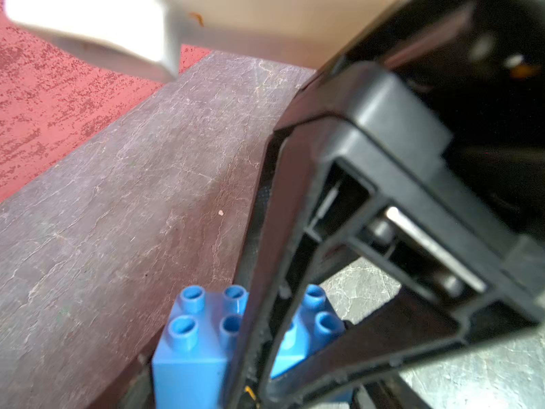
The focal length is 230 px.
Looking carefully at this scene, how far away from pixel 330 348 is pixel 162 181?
278 mm

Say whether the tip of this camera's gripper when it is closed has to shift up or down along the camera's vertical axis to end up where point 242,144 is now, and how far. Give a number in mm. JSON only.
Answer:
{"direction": "up", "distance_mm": 129}

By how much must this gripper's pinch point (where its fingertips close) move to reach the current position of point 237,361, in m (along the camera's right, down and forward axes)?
(-0.003, -0.010, -0.033)

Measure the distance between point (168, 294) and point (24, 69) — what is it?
1.063ft

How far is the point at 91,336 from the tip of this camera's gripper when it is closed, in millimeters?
181

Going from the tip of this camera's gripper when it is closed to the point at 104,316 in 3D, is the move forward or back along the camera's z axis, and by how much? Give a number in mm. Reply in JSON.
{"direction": "forward", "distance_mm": 99}

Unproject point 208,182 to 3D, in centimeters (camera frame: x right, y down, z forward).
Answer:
(-8.1, -2.6, 28.3)

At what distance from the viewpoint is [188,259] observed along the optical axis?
0.732ft

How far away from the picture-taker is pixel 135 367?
6.8cm

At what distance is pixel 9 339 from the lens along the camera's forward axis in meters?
0.18

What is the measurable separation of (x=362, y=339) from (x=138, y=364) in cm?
6.7

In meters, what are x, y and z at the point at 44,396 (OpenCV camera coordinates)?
(-0.173, 0.136, 0.162)

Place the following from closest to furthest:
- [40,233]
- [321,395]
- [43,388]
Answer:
[321,395] < [43,388] < [40,233]

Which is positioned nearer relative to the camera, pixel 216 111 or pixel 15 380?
pixel 15 380

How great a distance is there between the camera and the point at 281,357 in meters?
0.07

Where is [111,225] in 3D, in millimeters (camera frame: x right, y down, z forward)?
(-185, 23, 250)

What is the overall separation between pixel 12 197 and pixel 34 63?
0.17m

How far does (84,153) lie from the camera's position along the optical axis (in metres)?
0.33

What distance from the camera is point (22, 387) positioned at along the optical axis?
0.17 metres

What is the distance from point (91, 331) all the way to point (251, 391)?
20.0cm

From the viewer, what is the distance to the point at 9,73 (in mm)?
254

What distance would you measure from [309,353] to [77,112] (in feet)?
1.44

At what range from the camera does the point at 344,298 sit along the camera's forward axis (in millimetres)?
198

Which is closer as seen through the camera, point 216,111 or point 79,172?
point 79,172

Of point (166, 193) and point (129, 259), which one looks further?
point (166, 193)

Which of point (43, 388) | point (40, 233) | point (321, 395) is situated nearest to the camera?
point (321, 395)

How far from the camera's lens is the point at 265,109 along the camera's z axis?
1.218 feet
